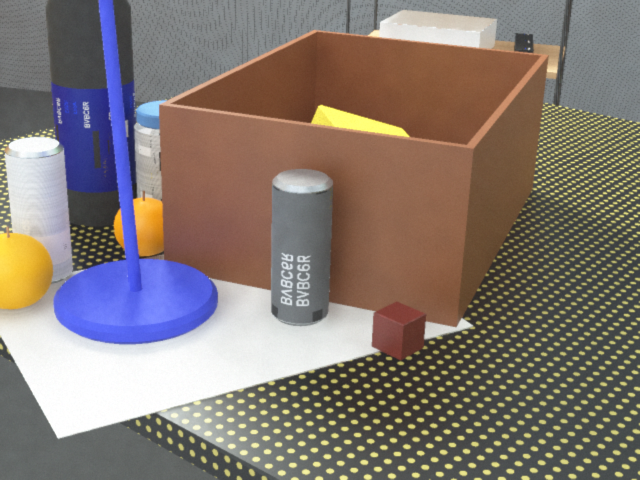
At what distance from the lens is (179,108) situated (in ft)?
3.012

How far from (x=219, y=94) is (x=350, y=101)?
0.293 m

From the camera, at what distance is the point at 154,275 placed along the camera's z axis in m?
0.936

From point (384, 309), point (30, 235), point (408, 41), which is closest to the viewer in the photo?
point (384, 309)

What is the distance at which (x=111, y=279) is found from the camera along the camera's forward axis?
925 millimetres

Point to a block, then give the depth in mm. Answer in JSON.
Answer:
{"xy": [398, 330], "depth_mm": 829}

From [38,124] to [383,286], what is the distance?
3.446 meters

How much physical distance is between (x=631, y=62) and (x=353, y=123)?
3037mm

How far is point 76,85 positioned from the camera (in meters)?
1.030

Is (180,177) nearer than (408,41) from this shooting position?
Yes

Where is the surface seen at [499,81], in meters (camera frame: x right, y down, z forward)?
(0.218, -0.192, 1.199)

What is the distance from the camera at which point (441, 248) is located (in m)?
0.873

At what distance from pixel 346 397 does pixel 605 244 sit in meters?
0.438

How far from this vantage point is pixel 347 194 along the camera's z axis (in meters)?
0.887

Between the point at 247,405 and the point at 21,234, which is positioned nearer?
the point at 247,405

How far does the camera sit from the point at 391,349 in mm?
841

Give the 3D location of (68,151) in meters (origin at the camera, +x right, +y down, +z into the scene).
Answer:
(-0.271, -0.095, 1.064)

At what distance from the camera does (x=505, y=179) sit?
102.1 centimetres
